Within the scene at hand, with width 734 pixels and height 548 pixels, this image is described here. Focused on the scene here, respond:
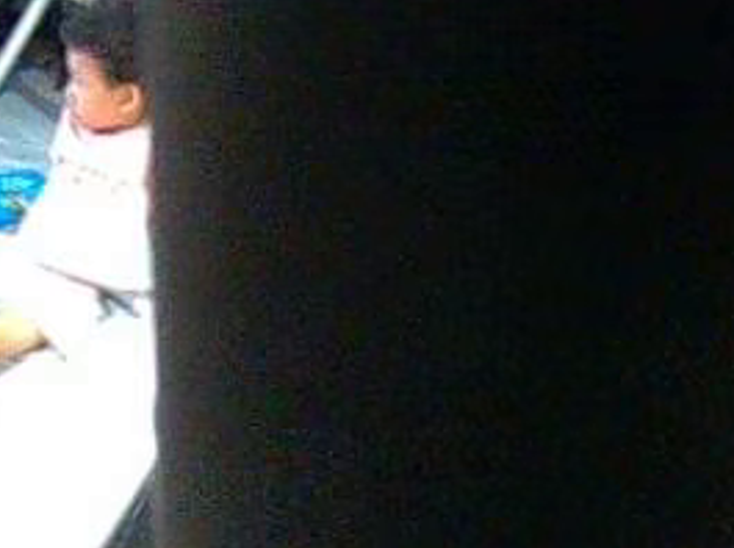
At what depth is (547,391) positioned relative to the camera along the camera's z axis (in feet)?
0.23

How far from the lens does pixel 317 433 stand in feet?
0.23

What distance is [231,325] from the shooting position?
70mm

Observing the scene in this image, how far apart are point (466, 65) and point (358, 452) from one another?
0.082 ft

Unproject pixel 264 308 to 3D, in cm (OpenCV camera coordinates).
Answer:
(-0.6, 0.2, 6.9)

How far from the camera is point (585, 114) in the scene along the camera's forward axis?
65 mm

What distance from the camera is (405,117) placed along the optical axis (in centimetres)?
6.6

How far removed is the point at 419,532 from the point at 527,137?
0.03m

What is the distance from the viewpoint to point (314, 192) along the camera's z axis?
67 millimetres

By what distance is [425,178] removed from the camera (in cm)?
6.6

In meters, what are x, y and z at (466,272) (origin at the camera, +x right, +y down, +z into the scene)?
(0.006, 0.000, 0.068)

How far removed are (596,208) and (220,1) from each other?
26 millimetres

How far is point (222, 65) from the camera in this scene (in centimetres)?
7.0

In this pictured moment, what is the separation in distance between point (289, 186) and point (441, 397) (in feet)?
0.05

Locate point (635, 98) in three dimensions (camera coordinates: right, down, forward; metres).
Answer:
(0.015, -0.010, 0.065)

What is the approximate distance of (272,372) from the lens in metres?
0.07
